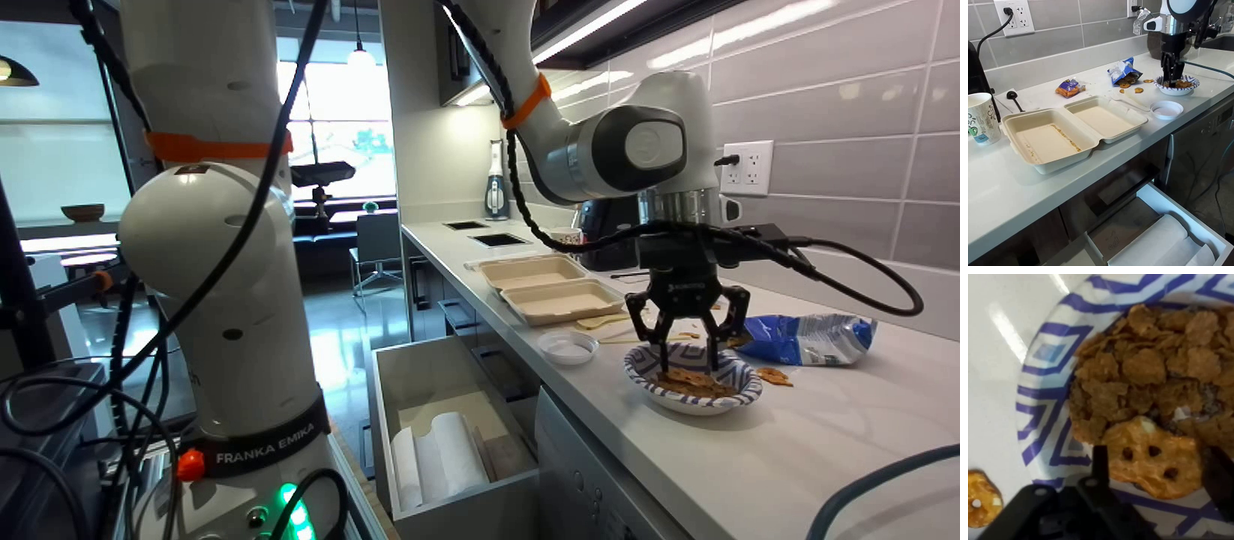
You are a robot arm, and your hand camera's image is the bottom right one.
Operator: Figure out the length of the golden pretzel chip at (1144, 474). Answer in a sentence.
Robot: At full length, the golden pretzel chip at (1144, 474) measures close to 54 millimetres.
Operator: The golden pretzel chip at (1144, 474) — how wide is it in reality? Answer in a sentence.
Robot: The physical width of the golden pretzel chip at (1144, 474) comes out to 34 millimetres.
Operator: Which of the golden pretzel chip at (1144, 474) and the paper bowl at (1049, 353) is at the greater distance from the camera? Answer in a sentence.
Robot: Of the golden pretzel chip at (1144, 474) and the paper bowl at (1049, 353), the more distant from the viewpoint is the golden pretzel chip.
